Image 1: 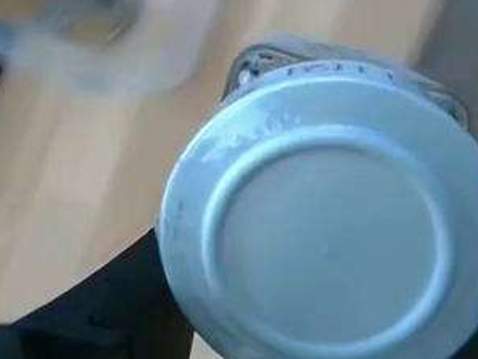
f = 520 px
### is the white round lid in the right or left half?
right

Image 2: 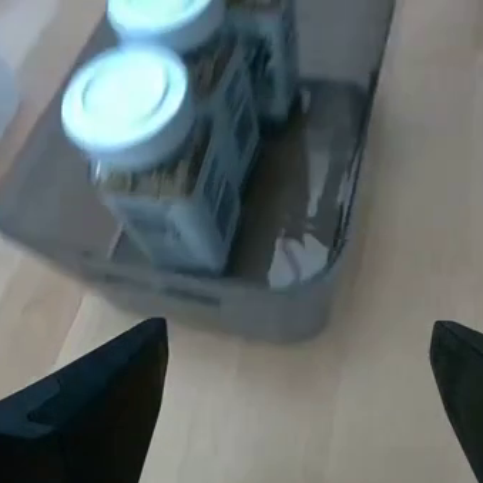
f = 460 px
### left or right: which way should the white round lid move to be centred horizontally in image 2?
right

